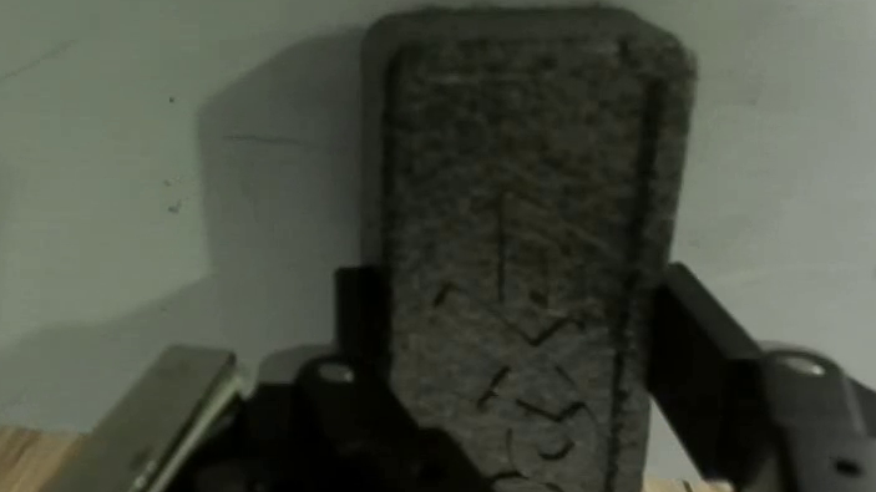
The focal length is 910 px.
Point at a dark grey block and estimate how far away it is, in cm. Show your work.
Location: (538, 96)
Edge pixels: (387, 266), (664, 263)
Size in pixels = sqrt((664 - 387)^2 + (266 - 263)^2) = 277 px
Actual size ≈ 4.7 cm
Depth = focal length * actual size / size in pixels = 910 * 4.7 / 277 = 15.4 cm
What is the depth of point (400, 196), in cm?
15.0
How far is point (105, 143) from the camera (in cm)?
18.9
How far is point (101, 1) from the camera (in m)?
0.181
